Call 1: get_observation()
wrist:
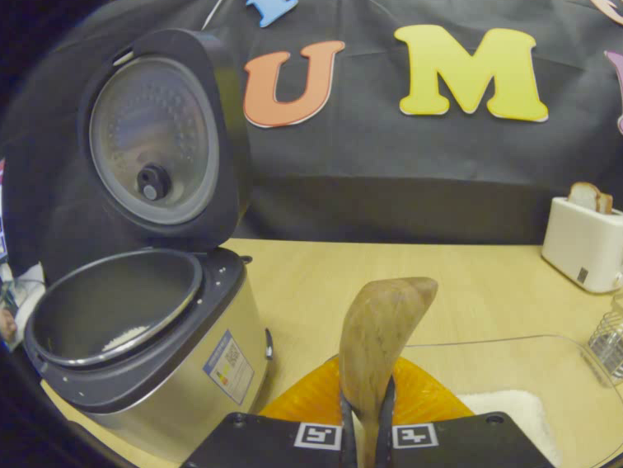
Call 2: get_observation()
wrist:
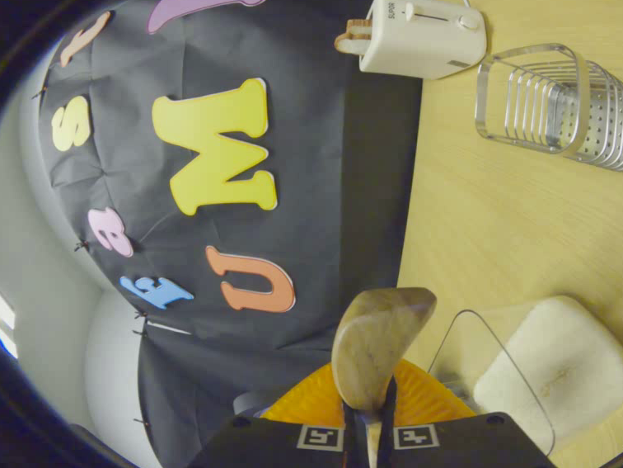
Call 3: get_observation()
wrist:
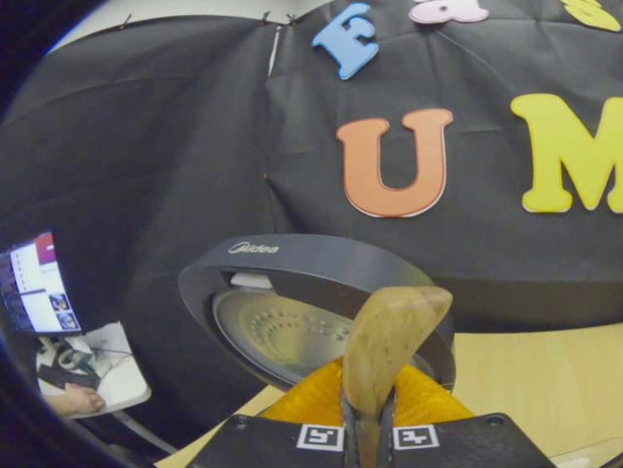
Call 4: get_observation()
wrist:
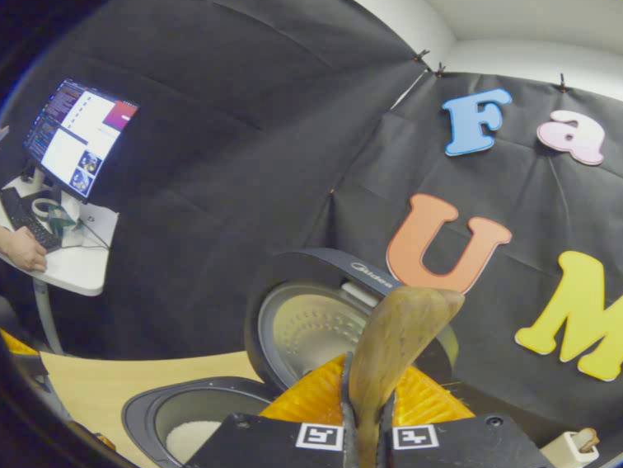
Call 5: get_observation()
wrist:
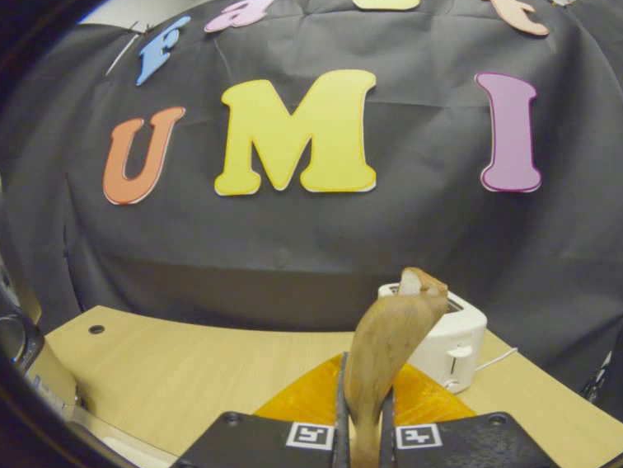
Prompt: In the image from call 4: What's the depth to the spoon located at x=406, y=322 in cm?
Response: It's 9.1 cm away.

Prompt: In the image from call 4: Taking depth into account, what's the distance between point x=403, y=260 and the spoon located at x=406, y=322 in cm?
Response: About 71.9 cm apart.

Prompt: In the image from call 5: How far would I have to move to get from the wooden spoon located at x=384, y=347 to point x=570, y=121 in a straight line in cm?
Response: 76.2 cm

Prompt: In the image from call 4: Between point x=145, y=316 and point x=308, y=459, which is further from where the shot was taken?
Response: Looks like point x=145, y=316.

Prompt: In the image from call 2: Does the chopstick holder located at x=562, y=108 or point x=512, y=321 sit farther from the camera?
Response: It would be point x=512, y=321.

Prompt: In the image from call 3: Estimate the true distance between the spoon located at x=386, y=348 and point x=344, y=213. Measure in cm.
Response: About 69.1 cm apart.

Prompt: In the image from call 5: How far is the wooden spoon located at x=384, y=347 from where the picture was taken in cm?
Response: Roughly 8.6 cm from the viewpoint.

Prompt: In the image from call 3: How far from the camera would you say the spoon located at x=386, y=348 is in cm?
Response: Its depth is about 8.4 cm.

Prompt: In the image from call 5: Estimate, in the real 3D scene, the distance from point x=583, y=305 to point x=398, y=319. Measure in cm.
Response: Around 71.4 cm, point to point.

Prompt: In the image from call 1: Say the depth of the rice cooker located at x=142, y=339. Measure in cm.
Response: It's about 13.1 cm away.

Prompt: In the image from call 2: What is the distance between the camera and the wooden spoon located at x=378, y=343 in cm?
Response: Around 8.9 cm.

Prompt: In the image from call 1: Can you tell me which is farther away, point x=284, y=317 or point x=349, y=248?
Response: The more distant is point x=349, y=248.

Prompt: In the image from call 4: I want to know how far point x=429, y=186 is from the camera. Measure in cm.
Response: Its depth is about 80.9 cm.

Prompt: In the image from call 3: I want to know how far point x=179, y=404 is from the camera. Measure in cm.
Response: Approximately 76.4 cm.

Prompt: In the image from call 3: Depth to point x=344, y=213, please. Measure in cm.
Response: It's 76.2 cm away.

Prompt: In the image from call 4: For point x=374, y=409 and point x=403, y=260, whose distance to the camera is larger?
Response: point x=403, y=260

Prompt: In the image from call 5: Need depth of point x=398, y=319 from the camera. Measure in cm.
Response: Somewhere near 8.7 cm.

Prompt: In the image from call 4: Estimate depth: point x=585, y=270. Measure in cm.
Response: Roughly 39.6 cm from the viewpoint.

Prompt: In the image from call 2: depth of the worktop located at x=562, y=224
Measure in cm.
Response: The worktop located at x=562, y=224 sits about 19.5 cm away.

